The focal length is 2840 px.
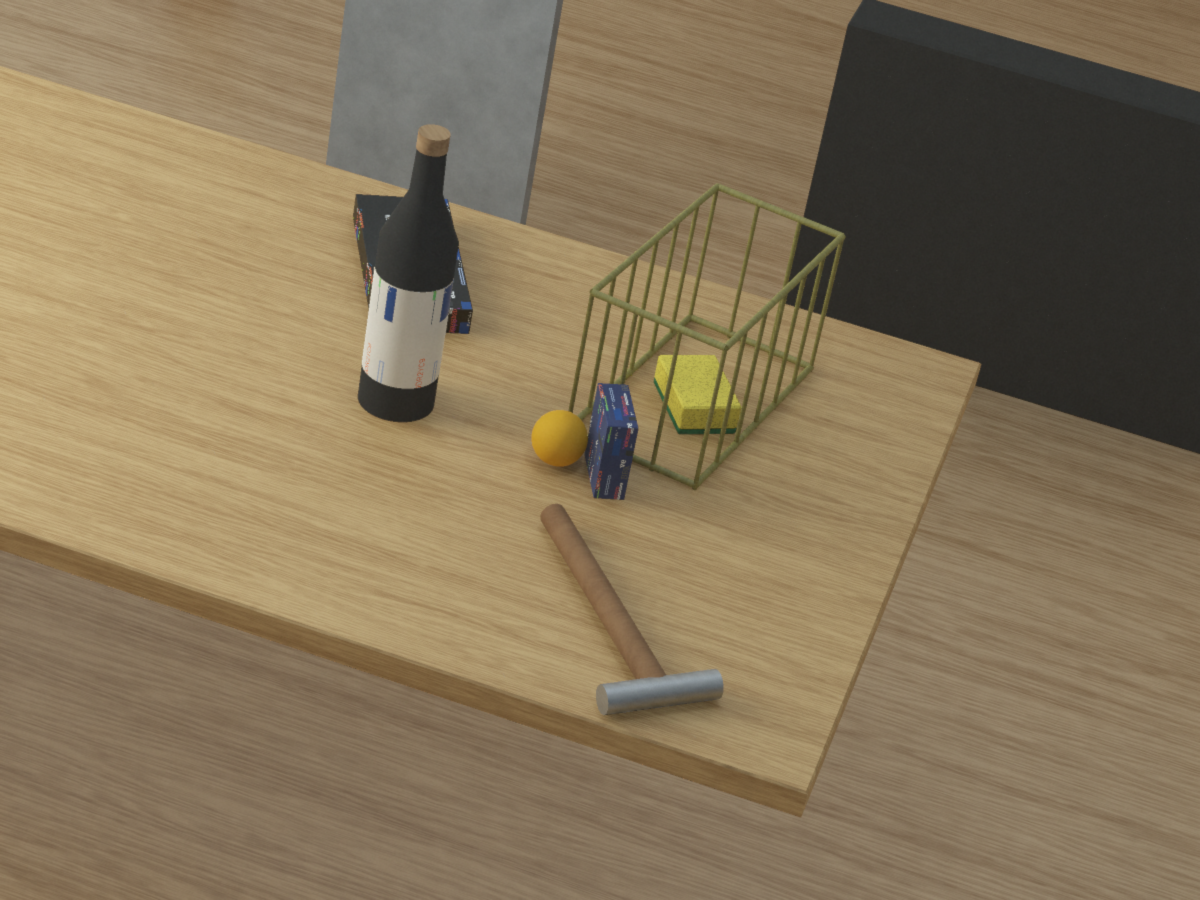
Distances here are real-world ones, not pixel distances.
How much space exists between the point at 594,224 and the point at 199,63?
755 mm

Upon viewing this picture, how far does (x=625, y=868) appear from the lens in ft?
10.813

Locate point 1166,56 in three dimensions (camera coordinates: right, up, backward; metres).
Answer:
(1.072, 0.745, -5.382)

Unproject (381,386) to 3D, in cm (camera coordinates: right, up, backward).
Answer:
(-21.1, 6.1, -275.0)

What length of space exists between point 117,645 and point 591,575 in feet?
3.550

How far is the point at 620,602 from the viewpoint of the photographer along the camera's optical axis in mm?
2550

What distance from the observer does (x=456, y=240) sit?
2.692 m

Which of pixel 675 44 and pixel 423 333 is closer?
pixel 423 333

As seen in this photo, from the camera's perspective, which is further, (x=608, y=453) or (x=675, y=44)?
(x=675, y=44)

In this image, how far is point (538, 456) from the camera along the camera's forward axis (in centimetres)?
273.8

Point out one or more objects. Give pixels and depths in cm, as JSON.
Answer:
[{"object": "hammer", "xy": [625, 634], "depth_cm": 251.3}, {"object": "box", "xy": [611, 441], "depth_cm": 268.0}]

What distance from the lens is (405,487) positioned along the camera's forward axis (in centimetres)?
268.2

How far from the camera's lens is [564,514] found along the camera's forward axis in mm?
2644

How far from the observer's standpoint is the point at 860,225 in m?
4.213

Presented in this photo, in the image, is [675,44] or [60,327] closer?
[60,327]

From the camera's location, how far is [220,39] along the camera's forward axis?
4825mm

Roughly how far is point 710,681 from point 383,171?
6.346 ft

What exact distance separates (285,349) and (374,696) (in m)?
0.751
